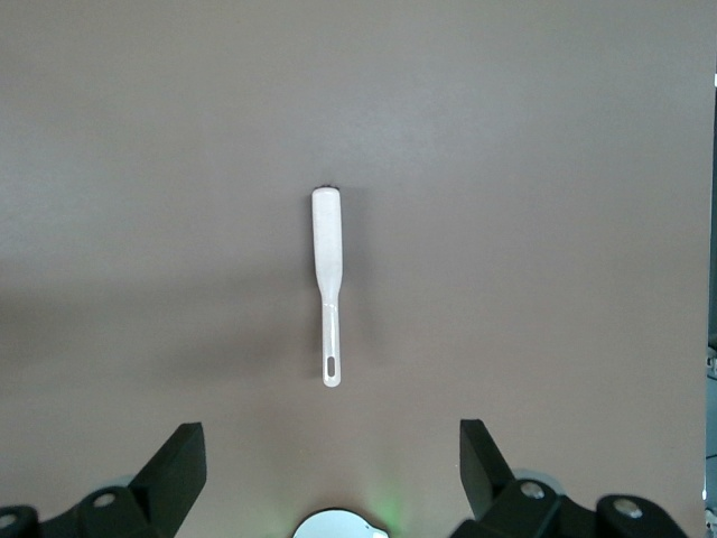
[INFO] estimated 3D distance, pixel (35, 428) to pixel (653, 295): 1.01 m
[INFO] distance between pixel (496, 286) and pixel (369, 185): 0.25 m
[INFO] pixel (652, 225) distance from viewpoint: 0.67 m
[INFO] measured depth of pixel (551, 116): 0.63 m
